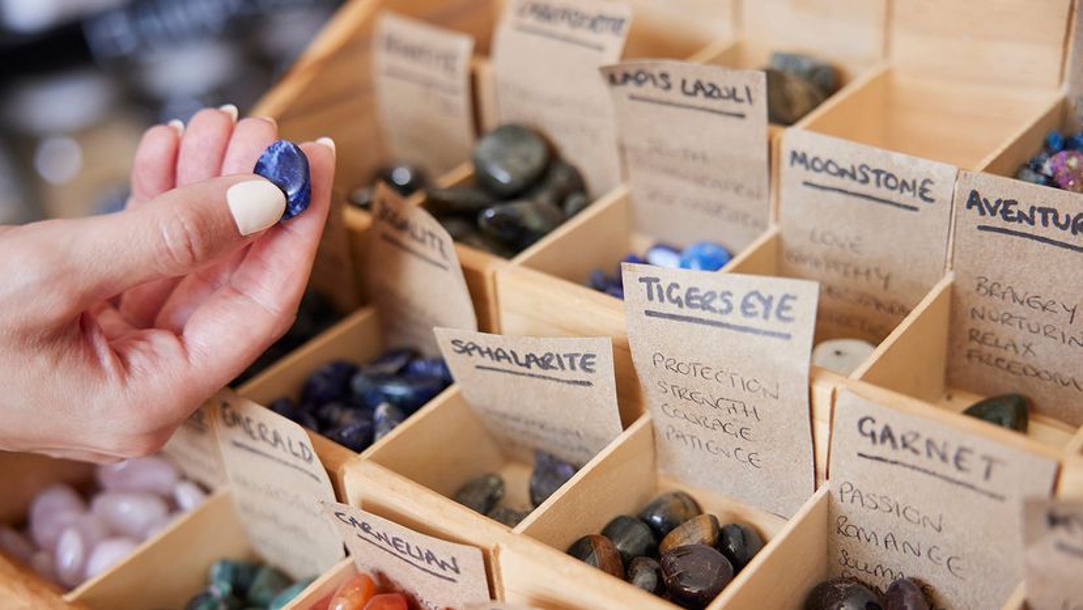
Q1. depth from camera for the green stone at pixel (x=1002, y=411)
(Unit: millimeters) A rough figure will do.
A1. Around 537 millimetres.

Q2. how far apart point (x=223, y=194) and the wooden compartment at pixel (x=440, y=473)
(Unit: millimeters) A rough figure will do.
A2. Around 131 millimetres.

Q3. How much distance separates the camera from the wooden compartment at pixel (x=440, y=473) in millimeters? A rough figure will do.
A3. Around 585 millimetres.

